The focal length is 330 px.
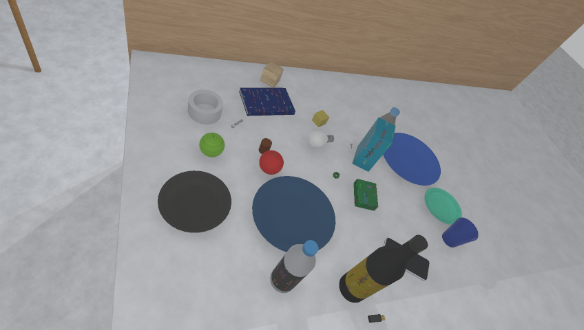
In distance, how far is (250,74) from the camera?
1.233 metres

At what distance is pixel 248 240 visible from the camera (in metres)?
0.845

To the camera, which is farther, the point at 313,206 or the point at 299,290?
the point at 313,206

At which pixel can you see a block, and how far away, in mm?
(320,118), 1147 mm

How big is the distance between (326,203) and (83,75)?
1580mm

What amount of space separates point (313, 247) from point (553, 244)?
3.445ft

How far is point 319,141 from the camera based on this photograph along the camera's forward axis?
106.9cm

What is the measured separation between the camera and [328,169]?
1.071 metres

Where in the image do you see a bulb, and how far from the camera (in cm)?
(319, 139), 106.7 cm

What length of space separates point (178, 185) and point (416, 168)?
82.2 cm

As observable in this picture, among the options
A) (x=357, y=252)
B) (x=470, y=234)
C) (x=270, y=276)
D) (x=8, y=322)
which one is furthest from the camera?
(x=8, y=322)

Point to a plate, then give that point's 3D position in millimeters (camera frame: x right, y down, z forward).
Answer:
(412, 160), at (448, -17, 1215)

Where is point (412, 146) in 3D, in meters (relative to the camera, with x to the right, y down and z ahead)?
(0.462, -0.070, 1.259)

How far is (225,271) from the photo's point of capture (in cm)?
78.3

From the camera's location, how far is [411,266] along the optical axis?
0.937 metres

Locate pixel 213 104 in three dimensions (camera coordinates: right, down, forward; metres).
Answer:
(-0.256, -0.197, 1.071)

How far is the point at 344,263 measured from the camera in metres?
0.889

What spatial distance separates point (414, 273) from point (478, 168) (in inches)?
24.72

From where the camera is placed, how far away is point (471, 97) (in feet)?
5.360

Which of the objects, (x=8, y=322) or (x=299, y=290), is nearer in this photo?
(x=299, y=290)
